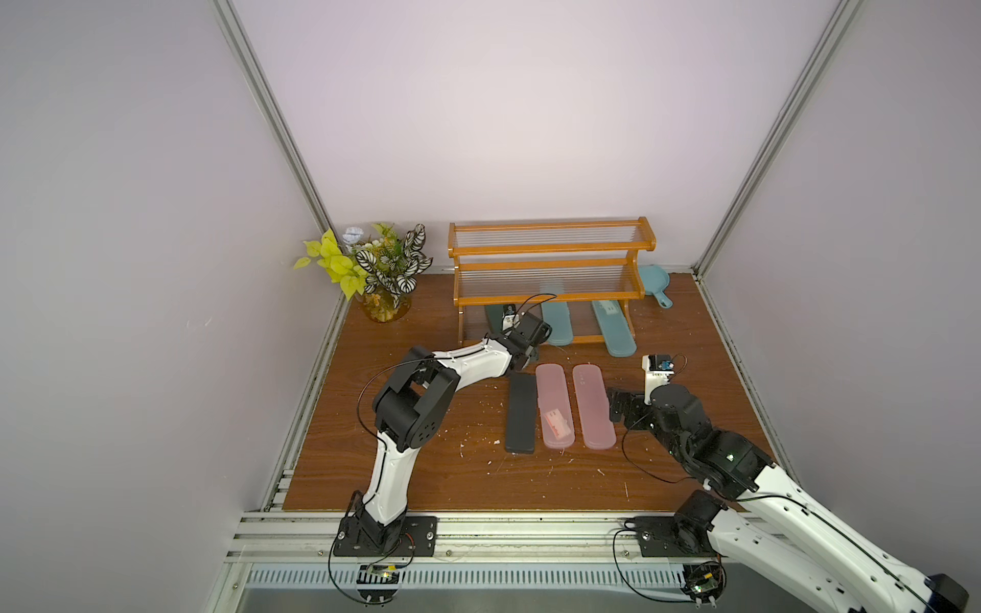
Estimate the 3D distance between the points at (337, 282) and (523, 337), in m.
0.48
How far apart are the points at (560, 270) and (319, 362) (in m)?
0.74
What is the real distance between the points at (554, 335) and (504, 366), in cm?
35.7
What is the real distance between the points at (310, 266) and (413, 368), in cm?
53.9
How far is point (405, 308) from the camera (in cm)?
113.9
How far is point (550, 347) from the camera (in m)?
1.03
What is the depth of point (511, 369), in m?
0.72
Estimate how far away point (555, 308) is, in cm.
108.5
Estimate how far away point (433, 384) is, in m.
0.54
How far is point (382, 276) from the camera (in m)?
0.88
